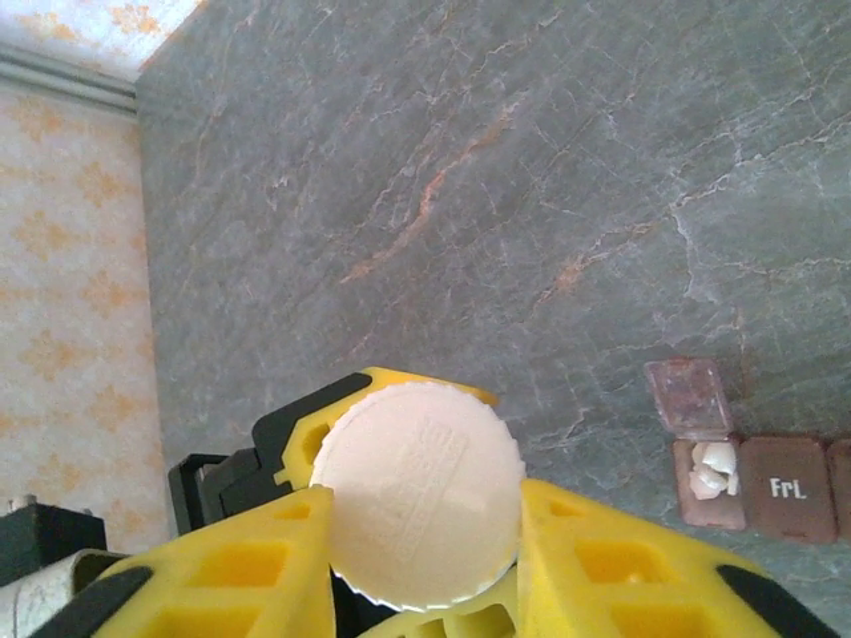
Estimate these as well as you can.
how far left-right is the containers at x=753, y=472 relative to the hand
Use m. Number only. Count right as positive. 0.130
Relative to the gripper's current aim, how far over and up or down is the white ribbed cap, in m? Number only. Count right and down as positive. -0.003, -0.002
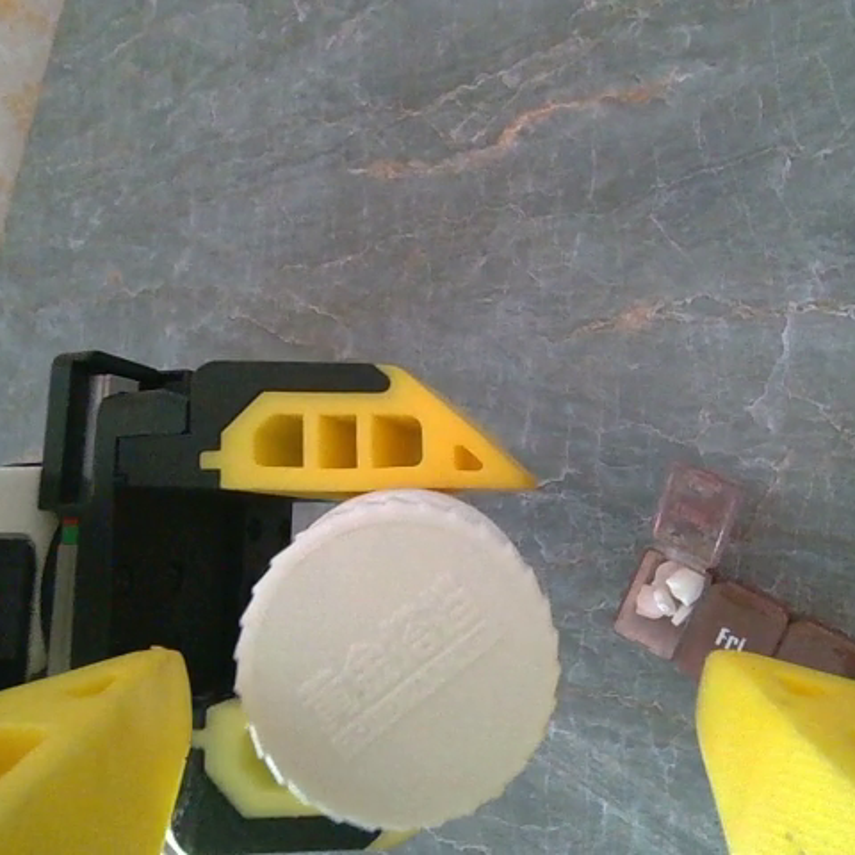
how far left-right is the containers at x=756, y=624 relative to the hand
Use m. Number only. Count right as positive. 0.112
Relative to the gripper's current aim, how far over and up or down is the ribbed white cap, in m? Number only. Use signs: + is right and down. -0.005, -0.008
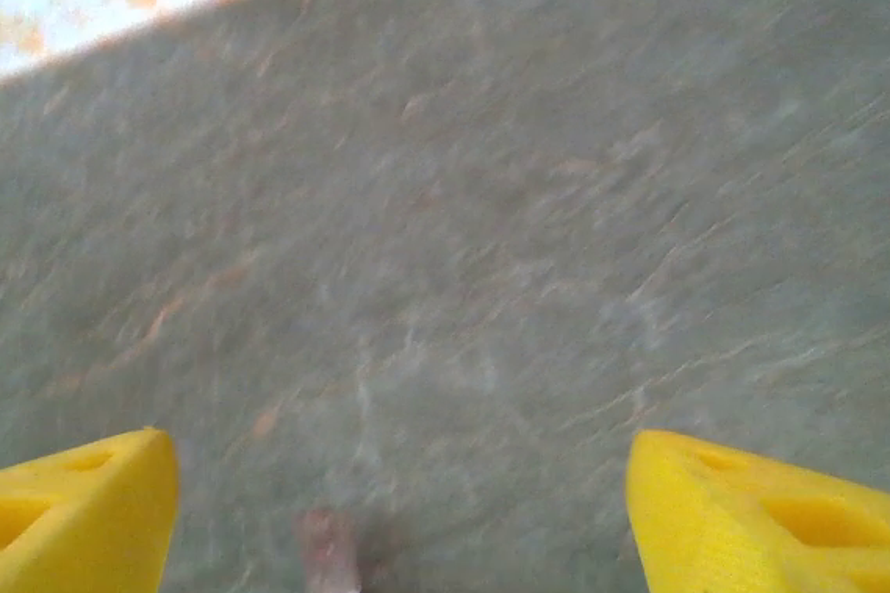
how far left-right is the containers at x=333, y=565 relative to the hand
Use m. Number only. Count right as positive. -0.029
